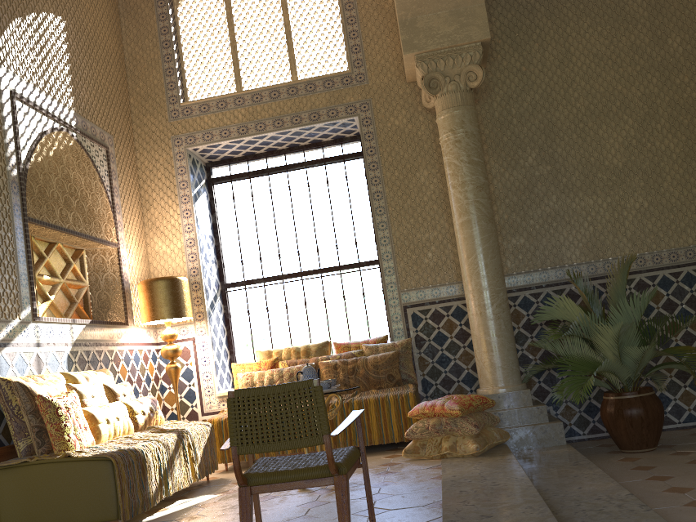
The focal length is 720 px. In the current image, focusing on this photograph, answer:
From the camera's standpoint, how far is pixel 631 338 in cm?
877

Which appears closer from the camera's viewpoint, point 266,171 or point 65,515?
point 65,515

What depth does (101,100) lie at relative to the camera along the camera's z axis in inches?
424

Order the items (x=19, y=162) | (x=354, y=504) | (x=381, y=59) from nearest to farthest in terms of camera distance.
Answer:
(x=354, y=504) < (x=19, y=162) < (x=381, y=59)

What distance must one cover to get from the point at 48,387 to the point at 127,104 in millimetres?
5985

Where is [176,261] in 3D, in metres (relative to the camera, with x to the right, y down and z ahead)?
(-2.74, 0.00, 11.47)

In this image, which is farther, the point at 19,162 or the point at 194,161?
the point at 194,161

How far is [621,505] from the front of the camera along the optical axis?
5.86 metres

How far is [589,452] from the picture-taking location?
9.41 m

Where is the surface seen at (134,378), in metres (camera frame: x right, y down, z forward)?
(-3.07, 1.69, 10.28)

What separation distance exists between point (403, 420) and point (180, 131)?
5.88 metres

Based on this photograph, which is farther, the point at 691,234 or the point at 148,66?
the point at 148,66

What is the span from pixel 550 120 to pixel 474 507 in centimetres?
697

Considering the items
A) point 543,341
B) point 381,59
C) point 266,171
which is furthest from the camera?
point 266,171

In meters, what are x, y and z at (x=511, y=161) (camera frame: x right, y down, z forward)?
(2.46, -1.49, 10.98)

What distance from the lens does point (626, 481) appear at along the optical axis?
747 cm

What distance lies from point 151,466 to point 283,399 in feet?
10.7

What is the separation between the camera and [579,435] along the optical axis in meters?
10.4

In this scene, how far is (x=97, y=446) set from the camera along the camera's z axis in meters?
7.01

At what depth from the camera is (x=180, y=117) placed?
38.5 ft

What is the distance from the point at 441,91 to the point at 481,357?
377 centimetres

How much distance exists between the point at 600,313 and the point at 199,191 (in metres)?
6.53

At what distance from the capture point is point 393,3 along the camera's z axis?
11.5 metres
